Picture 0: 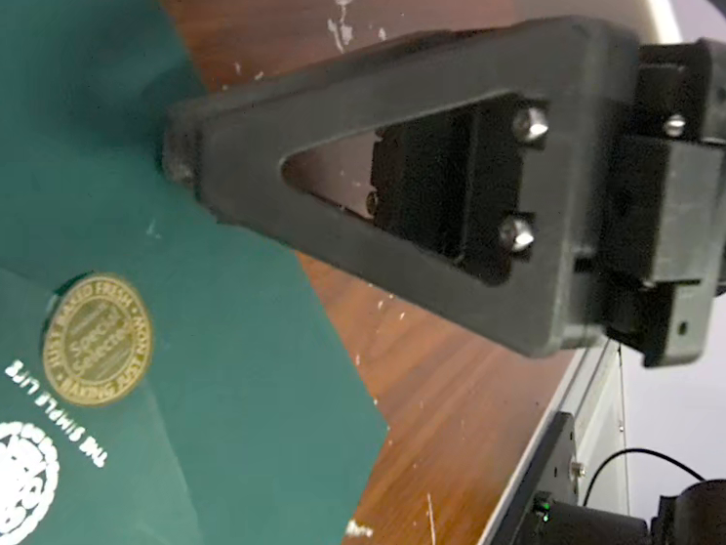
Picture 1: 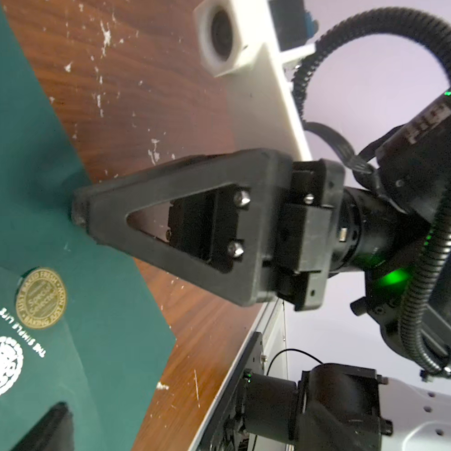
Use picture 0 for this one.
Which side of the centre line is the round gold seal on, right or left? left
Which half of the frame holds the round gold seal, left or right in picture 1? left
